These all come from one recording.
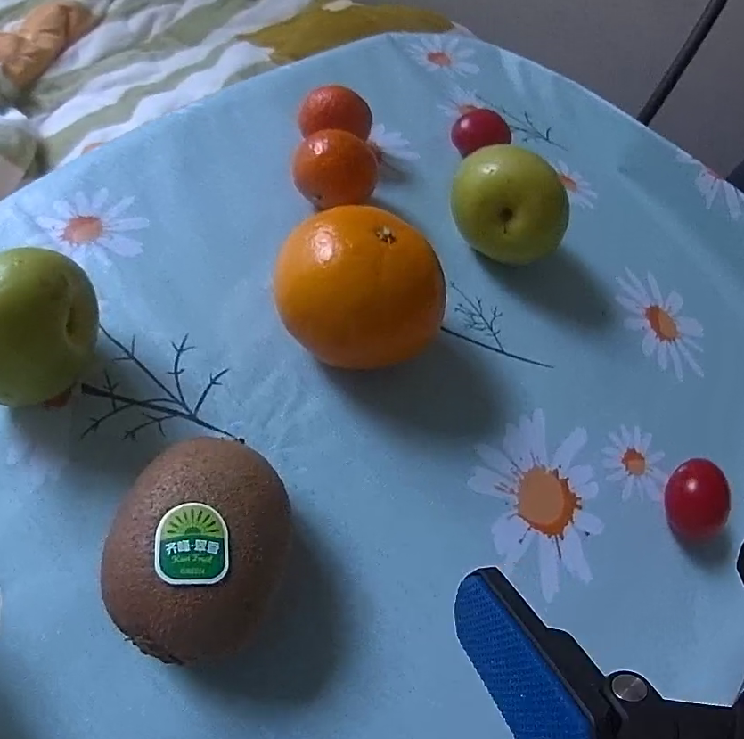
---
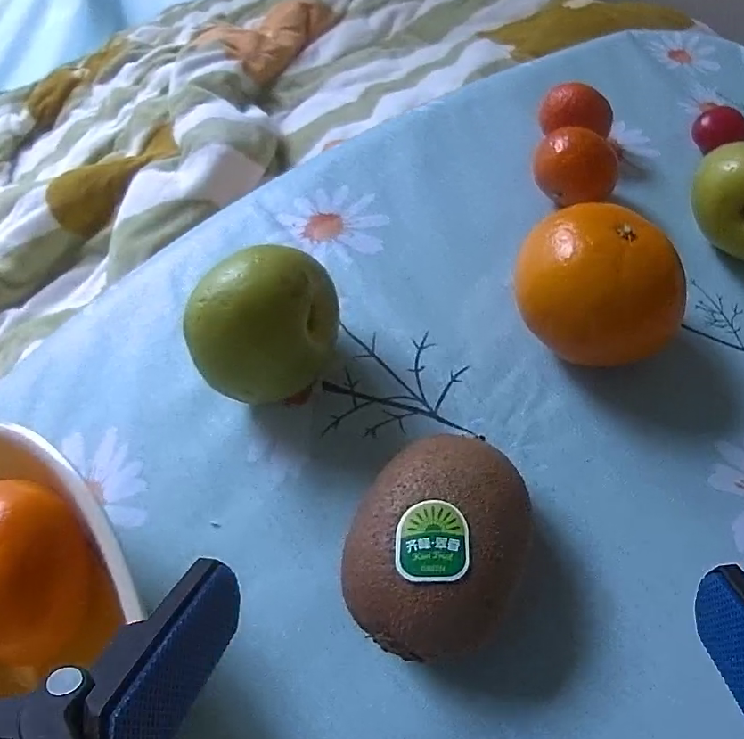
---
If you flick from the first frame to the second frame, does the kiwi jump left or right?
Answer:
right
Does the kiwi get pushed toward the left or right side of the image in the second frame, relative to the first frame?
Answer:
right
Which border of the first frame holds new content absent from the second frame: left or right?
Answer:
right
